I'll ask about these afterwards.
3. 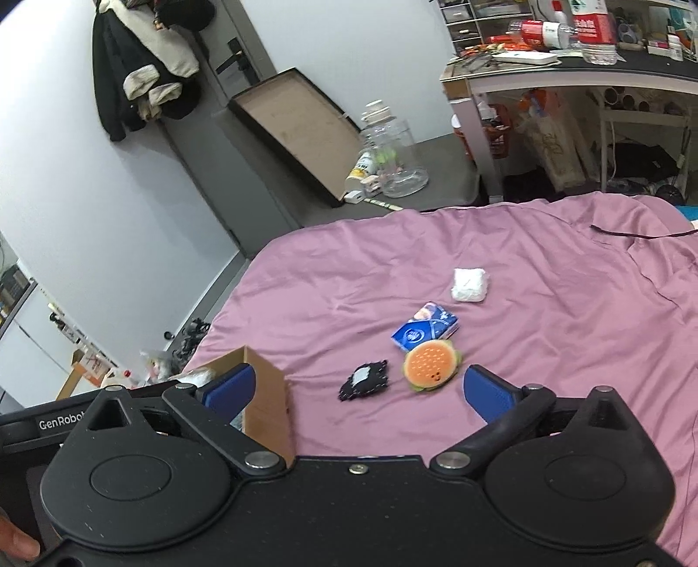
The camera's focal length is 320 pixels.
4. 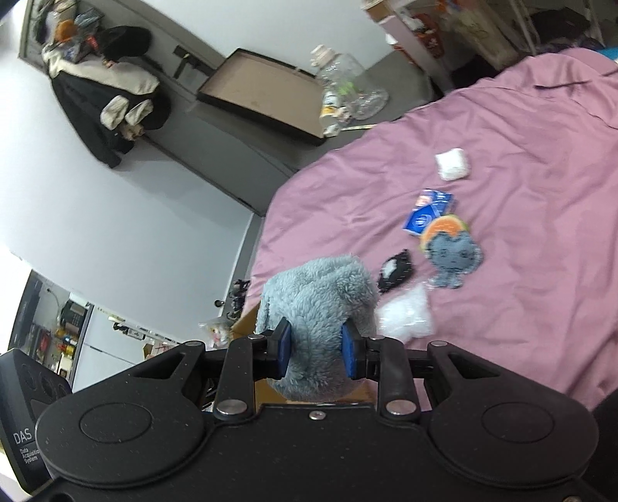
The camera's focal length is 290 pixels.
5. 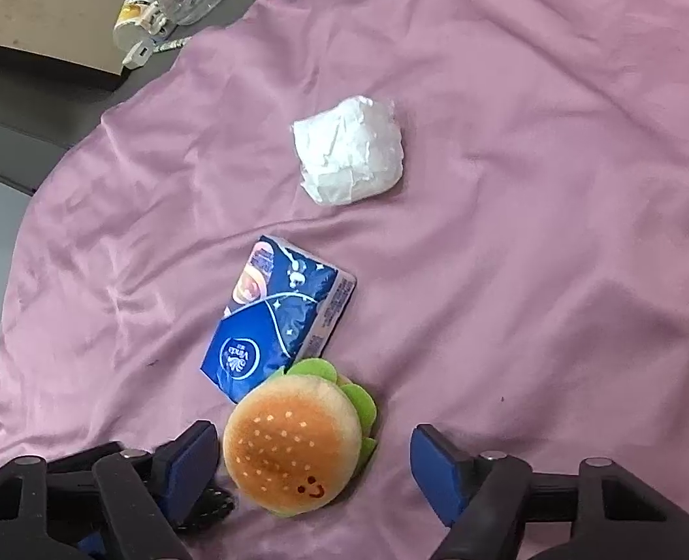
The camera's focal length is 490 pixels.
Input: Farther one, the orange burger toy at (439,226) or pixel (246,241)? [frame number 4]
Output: Pixel (246,241).
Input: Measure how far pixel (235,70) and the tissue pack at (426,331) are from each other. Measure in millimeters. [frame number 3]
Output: 1186 mm.
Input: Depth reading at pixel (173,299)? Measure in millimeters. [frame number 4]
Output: 1402 mm.
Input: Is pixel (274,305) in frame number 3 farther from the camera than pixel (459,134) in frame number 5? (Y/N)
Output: Y.
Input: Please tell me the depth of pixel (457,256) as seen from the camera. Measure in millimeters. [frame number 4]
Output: 298 mm.
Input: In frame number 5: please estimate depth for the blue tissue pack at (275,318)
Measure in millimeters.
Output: 201 mm.
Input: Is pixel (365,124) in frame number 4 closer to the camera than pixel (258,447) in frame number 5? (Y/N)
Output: N.
